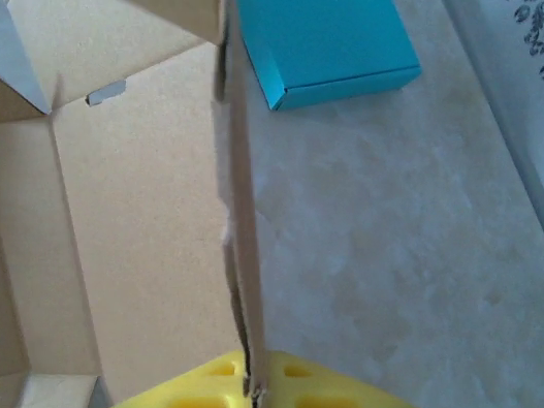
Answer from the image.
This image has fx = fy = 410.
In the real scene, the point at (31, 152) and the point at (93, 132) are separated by 5 cm, point to point.
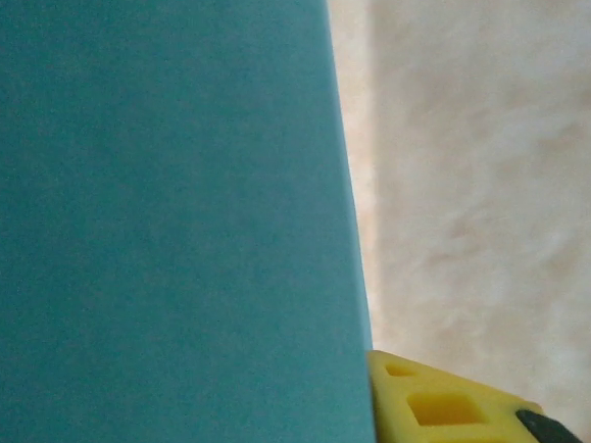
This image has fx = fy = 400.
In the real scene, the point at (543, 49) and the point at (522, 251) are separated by 14 cm, point to point.
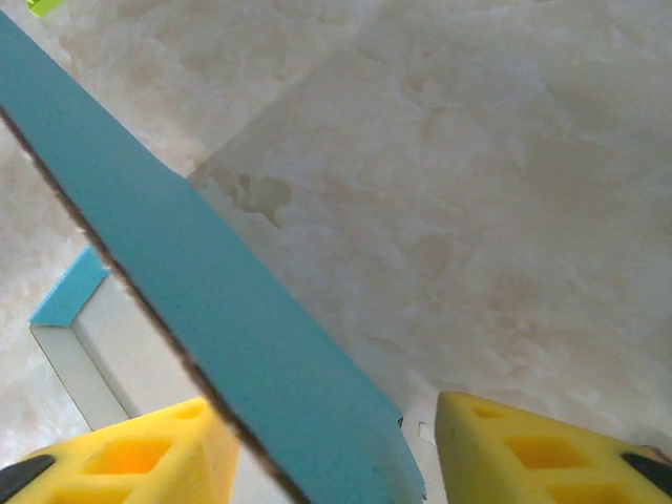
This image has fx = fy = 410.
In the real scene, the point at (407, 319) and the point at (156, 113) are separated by 22 cm, point to point.
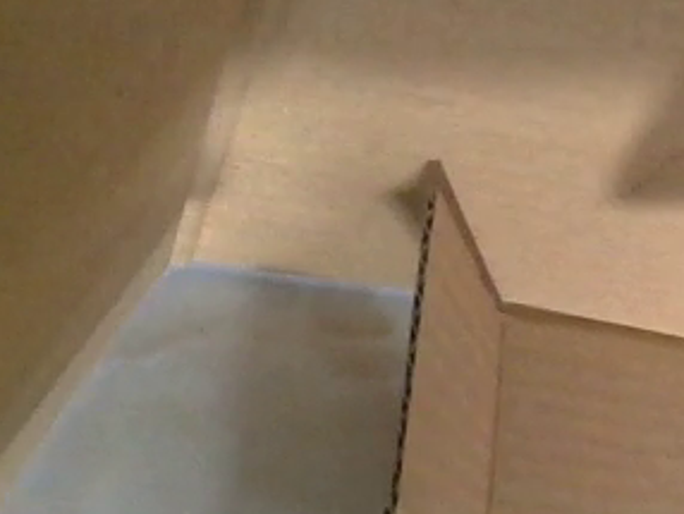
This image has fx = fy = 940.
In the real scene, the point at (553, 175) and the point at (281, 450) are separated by 6 cm, point to point.
